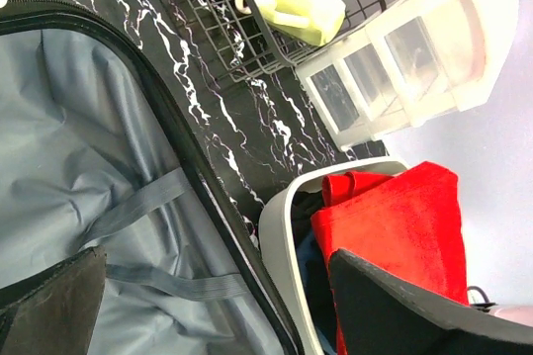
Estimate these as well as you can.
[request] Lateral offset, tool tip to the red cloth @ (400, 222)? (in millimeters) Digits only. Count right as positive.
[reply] 232
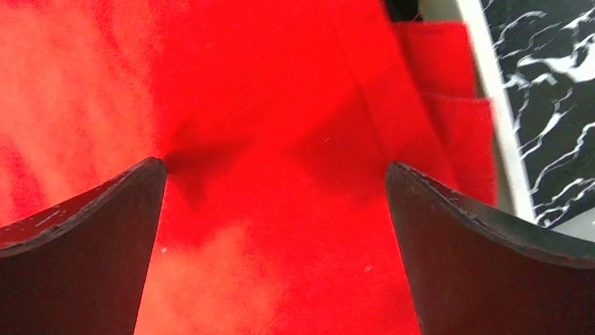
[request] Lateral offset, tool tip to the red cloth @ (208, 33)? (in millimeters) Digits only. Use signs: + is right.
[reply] -24
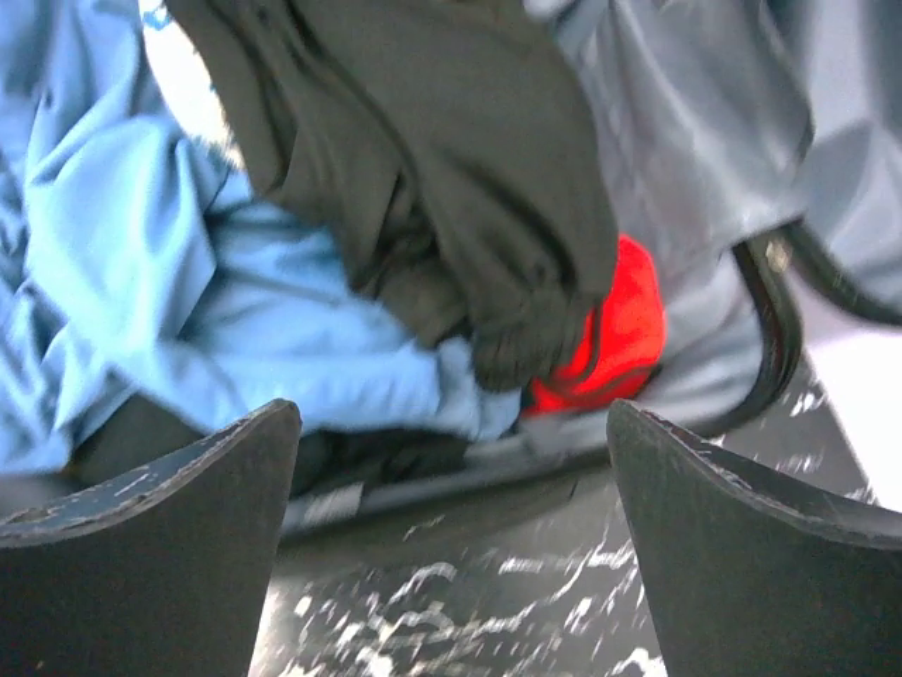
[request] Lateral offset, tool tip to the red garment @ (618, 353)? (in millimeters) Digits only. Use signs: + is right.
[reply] 103
